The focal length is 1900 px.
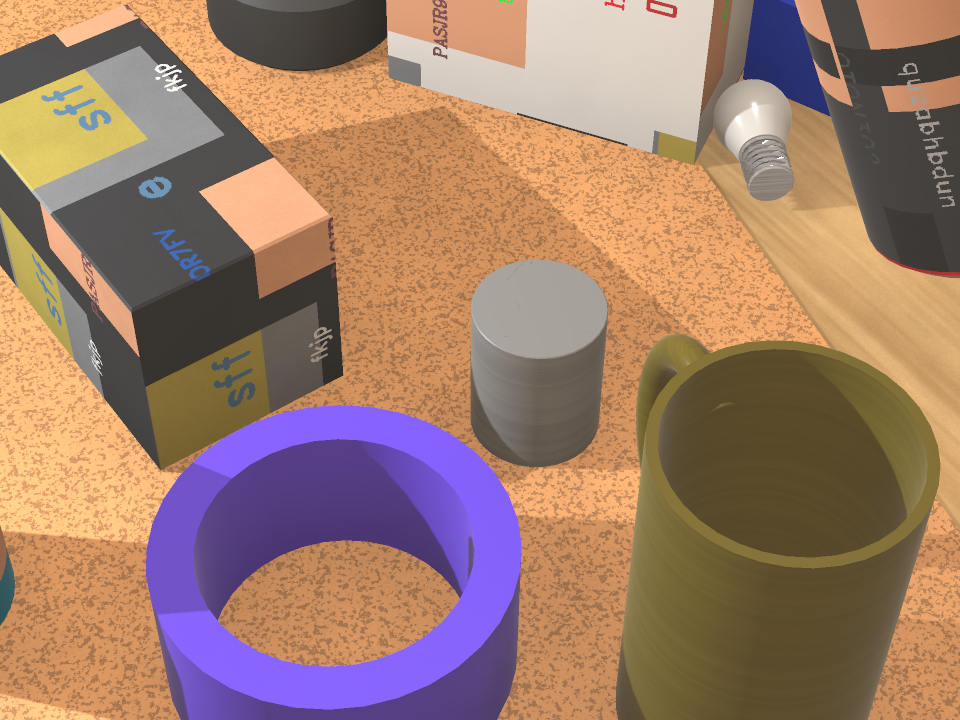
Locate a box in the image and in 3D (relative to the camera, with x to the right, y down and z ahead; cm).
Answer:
(161, 237), at (-9.4, -3.6, 55.8)

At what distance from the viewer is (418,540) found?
56.4 centimetres

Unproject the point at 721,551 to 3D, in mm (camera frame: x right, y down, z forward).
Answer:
(55, 44, 434)

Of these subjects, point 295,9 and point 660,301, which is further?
point 295,9

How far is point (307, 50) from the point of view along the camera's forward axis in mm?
711

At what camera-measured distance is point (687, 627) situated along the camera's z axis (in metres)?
0.46

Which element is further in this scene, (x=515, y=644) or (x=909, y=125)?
(x=515, y=644)

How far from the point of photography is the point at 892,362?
627 millimetres

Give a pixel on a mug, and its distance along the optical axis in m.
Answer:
(779, 489), 0.515 m

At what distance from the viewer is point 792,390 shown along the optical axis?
1.591 feet

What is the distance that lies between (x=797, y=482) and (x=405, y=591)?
12.5 cm

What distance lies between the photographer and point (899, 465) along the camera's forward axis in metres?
0.47

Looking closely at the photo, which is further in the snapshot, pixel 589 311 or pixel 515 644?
pixel 589 311

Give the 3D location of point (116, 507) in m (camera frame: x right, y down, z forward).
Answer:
(-0.112, 0.045, 0.583)

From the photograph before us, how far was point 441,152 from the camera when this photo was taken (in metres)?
0.69

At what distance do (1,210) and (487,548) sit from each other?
0.21m

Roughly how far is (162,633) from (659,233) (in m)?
0.25

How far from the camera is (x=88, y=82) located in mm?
605

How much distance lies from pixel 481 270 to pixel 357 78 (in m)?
0.11
